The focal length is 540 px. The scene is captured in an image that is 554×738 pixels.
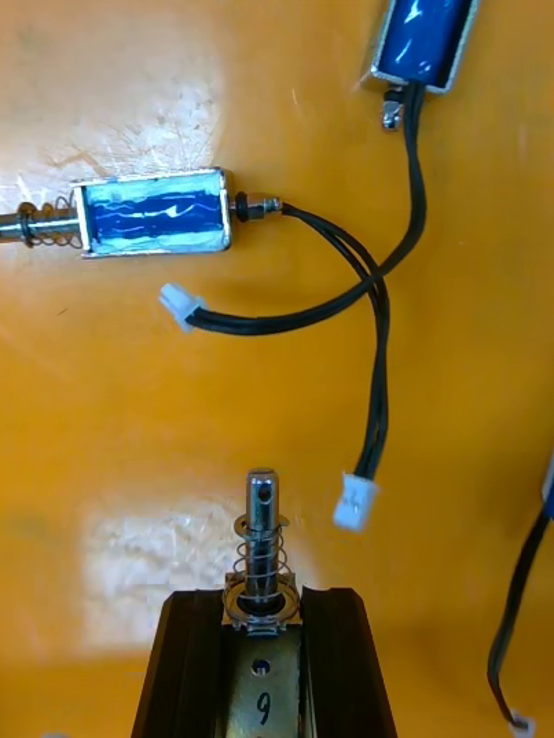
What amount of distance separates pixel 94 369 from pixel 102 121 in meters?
0.055

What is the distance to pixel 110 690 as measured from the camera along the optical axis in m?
0.159

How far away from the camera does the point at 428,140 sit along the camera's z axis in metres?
0.111

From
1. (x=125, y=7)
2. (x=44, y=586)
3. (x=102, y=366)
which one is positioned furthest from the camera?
(x=44, y=586)

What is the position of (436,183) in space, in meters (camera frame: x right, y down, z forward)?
(0.034, -0.040, 0.114)

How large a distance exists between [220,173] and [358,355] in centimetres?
5.2

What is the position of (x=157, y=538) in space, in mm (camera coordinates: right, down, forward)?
(-31, 44, 142)

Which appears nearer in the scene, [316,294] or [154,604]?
[316,294]

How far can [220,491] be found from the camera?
0.138 metres

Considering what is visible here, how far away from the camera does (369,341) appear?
0.410 feet

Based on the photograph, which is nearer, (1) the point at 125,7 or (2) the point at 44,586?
(1) the point at 125,7

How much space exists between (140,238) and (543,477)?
0.368 feet

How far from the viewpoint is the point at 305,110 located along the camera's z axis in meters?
0.109

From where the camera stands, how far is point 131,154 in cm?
11.2

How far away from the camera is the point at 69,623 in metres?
0.151

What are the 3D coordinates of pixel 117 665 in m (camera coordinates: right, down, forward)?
(-0.046, 0.086, 0.156)

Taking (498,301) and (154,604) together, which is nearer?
(498,301)

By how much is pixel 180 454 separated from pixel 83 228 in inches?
2.33

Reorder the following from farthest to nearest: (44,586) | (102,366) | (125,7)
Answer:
(44,586), (102,366), (125,7)

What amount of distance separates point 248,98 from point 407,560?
0.119 metres

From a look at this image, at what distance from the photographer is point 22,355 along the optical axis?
0.413ft

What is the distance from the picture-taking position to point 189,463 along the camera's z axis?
135 mm

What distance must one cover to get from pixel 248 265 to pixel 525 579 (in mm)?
107
